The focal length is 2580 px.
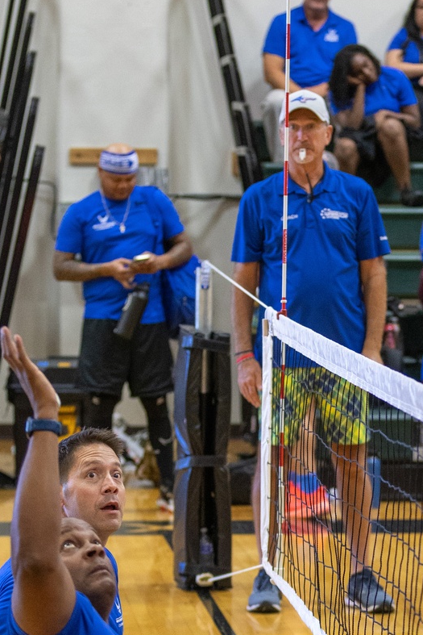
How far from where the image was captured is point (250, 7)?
72.8ft

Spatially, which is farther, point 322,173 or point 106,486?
point 322,173

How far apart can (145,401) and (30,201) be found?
2.31 m

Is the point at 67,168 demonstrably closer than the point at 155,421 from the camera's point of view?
No

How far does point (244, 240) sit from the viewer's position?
1181 cm

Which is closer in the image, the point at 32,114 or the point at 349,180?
the point at 349,180

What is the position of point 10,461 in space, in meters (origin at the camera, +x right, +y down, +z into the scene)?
(-1.46, 1.04, 18.71)

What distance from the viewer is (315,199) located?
461 inches

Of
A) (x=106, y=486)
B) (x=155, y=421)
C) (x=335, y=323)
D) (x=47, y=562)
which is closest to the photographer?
(x=47, y=562)

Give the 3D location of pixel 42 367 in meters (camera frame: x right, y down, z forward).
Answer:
(-1.13, 0.33, 17.15)

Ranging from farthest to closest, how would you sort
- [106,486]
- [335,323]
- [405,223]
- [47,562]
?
1. [405,223]
2. [335,323]
3. [106,486]
4. [47,562]

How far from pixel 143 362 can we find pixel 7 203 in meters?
2.71

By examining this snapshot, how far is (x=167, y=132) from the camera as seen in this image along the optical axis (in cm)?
2094

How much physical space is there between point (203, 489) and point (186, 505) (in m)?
0.18

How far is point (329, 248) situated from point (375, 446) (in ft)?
11.8

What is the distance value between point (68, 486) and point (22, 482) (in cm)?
204

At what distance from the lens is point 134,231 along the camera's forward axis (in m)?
17.0

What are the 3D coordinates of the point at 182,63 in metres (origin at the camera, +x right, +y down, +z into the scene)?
(-0.25, -2.16, 21.90)

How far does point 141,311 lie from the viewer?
16380mm

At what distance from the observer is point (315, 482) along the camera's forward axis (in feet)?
38.4

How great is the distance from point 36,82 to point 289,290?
1022 centimetres

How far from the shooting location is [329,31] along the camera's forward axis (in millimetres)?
21262

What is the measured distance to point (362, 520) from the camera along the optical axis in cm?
1031
